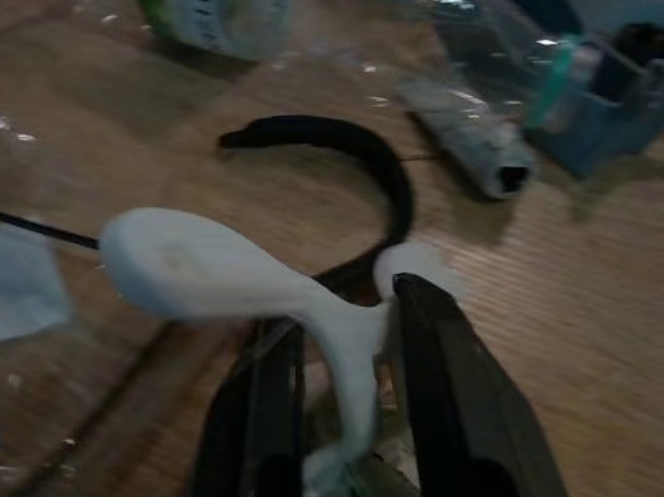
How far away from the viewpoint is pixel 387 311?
4.13 inches

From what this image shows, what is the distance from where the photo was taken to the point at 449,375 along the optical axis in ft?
0.25

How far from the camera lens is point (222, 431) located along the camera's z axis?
69 millimetres

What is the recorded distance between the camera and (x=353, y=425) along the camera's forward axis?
0.333ft

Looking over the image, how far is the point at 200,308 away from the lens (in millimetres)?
84

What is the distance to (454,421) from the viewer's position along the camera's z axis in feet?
0.23

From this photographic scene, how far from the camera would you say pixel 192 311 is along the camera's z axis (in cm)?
8.4
